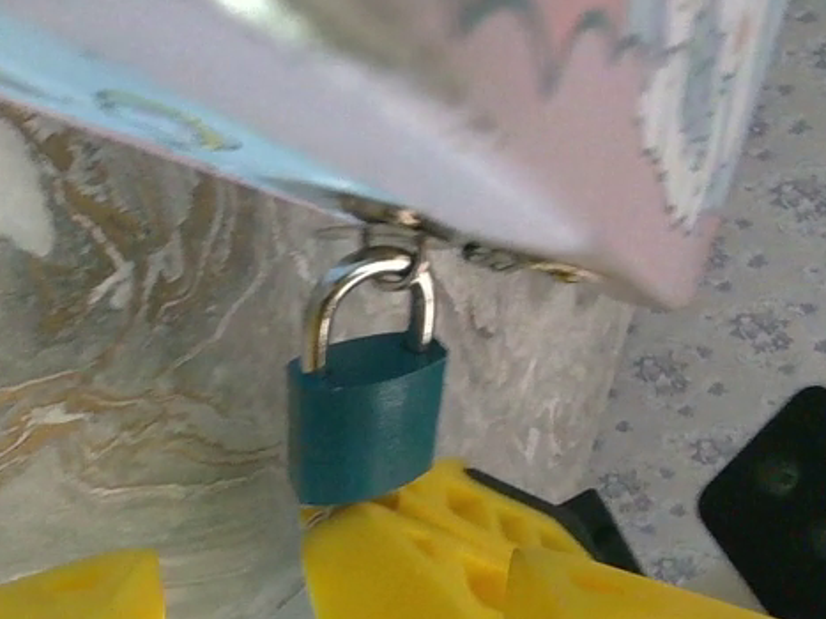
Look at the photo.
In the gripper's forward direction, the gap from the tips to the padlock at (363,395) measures 1.8 cm.
